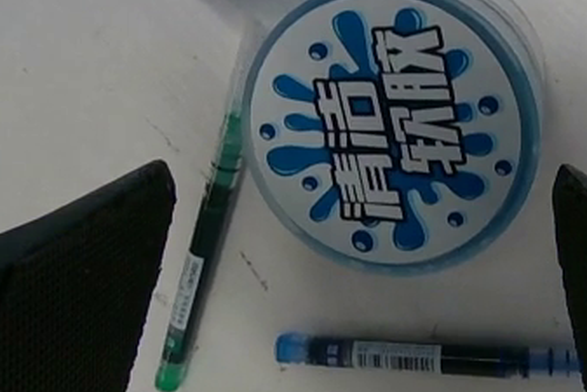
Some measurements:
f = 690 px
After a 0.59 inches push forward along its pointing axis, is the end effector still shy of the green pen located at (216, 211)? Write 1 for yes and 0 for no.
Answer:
1
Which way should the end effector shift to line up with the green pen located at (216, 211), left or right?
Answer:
Left.
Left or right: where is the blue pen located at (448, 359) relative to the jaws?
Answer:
Right.
